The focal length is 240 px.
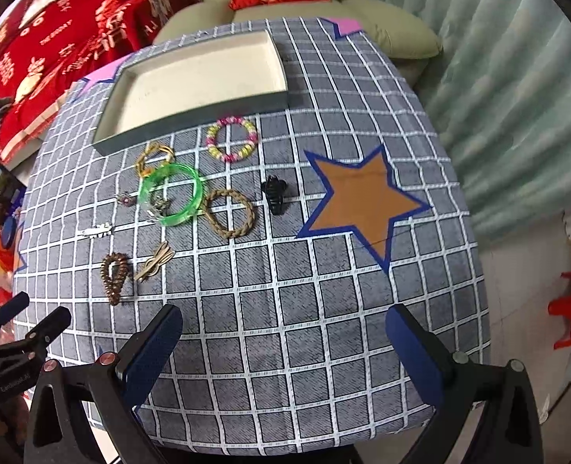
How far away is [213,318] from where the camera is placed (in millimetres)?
215

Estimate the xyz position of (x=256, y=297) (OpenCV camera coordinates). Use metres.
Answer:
(-0.028, 0.062, 0.222)

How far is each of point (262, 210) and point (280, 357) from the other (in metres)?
0.148

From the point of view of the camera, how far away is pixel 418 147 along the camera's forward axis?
27.7cm

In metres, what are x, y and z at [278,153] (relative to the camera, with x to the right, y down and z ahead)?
(-0.008, -0.091, 0.268)

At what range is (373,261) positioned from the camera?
0.760 feet

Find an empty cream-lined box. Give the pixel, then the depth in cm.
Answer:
(164, 88), 31.1 cm

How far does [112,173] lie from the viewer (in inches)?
10.42

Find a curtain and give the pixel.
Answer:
(503, 88)

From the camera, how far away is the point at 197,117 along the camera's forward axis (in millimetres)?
270

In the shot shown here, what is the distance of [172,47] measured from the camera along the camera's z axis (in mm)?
367

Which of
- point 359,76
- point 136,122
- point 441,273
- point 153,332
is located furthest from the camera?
point 359,76

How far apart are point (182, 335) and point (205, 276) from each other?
6.7 cm

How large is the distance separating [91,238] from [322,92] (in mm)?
375

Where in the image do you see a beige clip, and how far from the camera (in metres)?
(156,264), 0.229 metres

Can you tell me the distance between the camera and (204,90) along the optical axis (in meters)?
0.304

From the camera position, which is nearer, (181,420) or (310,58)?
(181,420)

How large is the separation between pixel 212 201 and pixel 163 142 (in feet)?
0.417

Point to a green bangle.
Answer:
[195,202]

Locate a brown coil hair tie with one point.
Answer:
(115, 274)

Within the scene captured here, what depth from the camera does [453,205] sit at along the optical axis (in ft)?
0.817

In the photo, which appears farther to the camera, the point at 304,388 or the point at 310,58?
the point at 310,58

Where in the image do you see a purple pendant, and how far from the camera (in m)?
(125, 199), 0.252 m
